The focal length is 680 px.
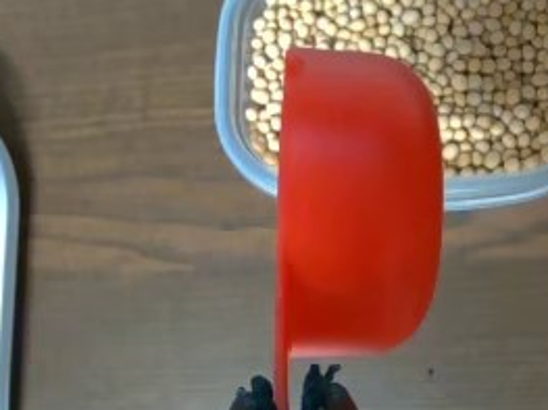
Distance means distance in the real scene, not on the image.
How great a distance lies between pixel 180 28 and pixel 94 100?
0.211ft

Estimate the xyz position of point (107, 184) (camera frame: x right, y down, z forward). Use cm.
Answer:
(-9.2, -1.2, 37.6)

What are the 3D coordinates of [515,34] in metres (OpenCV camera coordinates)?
(0.104, -0.073, 0.290)

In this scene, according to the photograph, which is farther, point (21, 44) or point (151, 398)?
point (21, 44)

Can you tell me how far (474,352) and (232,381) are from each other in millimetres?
119

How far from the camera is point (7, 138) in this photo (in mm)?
396

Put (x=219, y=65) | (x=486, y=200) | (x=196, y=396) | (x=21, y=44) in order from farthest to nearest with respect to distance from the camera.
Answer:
(x=21, y=44) → (x=196, y=396) → (x=219, y=65) → (x=486, y=200)

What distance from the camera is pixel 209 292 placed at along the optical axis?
0.351 meters

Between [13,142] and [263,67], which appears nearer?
[263,67]

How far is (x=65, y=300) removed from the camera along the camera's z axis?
369mm

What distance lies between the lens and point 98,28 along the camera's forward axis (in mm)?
395

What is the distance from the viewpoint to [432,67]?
0.293 meters

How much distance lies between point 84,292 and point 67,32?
0.155 m

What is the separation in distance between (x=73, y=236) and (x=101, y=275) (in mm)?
28

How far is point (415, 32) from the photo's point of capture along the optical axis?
302 mm

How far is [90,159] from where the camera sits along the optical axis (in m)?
0.381

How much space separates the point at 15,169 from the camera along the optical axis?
0.391 metres
